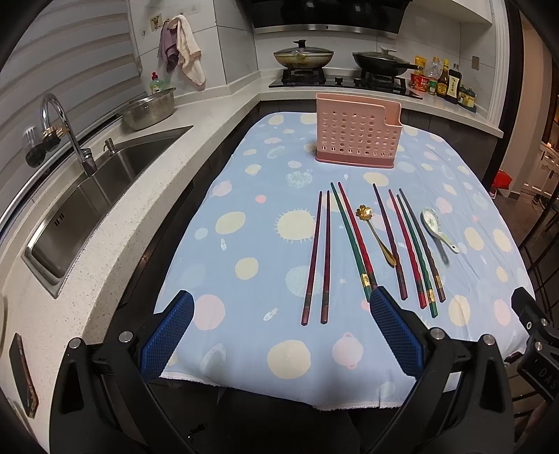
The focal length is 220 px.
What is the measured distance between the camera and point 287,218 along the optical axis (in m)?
0.347

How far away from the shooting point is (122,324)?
0.747 ft

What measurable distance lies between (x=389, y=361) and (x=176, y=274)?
30.7 cm

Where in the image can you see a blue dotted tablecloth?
(245, 224)

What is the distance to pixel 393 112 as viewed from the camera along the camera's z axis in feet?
1.244

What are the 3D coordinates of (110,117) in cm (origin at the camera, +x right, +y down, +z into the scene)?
(-75.7, -48.9, 64.0)

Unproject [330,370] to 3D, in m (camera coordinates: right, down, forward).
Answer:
(0.054, 0.154, 0.188)

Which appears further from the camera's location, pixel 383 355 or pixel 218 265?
pixel 218 265

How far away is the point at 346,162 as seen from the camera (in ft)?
1.460

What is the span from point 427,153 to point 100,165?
41.82 inches

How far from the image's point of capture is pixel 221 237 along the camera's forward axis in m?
0.330

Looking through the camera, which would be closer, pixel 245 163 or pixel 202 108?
pixel 245 163

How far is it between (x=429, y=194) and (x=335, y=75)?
1170 mm

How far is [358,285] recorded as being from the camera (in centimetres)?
25.7

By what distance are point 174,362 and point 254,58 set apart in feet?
5.047

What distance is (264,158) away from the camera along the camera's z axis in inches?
18.50

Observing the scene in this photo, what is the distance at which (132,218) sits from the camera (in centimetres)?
28.9

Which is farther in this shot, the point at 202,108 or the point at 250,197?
the point at 202,108
